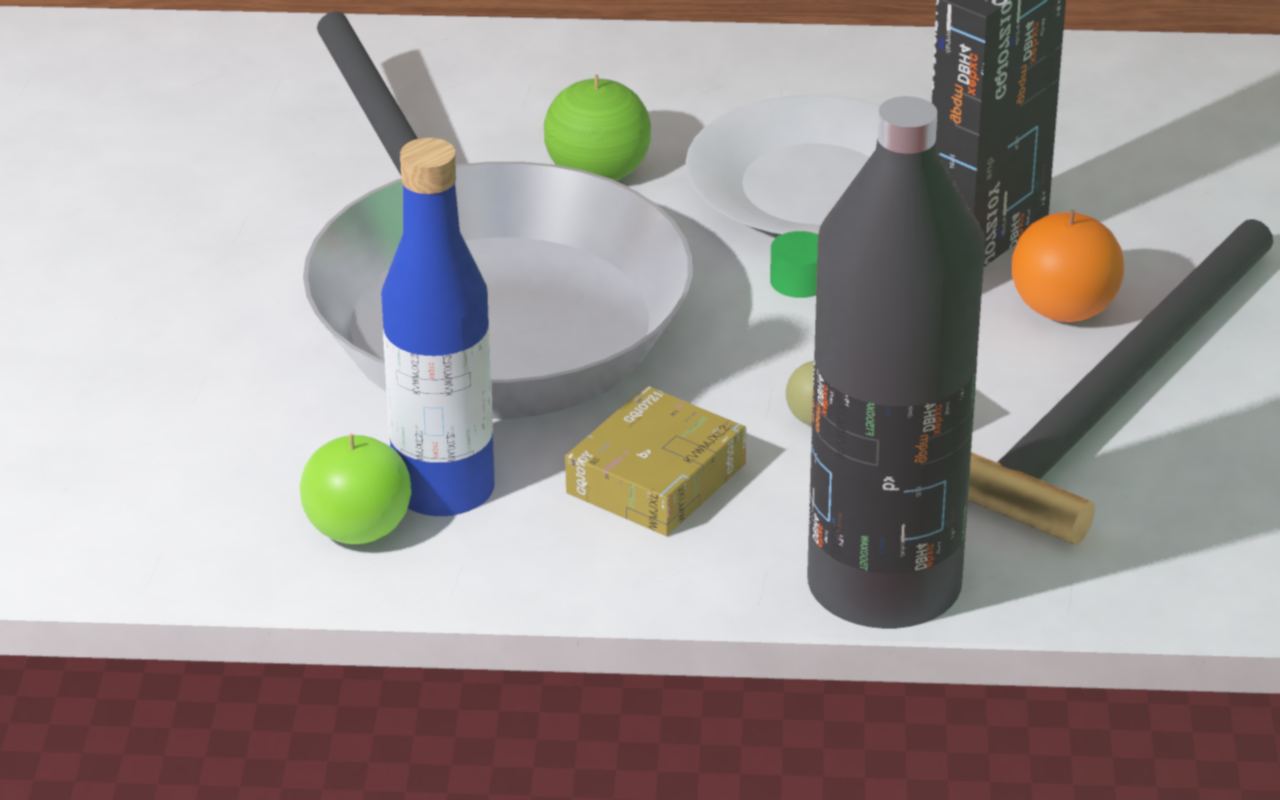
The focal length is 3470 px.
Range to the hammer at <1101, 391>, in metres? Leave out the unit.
2.1
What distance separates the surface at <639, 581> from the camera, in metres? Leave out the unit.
2.0
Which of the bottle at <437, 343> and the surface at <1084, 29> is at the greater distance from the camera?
surface at <1084, 29>
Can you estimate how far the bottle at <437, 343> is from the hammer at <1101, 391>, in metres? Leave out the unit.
0.4
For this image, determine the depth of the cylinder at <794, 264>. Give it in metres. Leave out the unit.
2.2
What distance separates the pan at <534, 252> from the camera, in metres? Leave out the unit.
2.2
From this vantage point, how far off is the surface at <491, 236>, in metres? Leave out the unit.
2.2
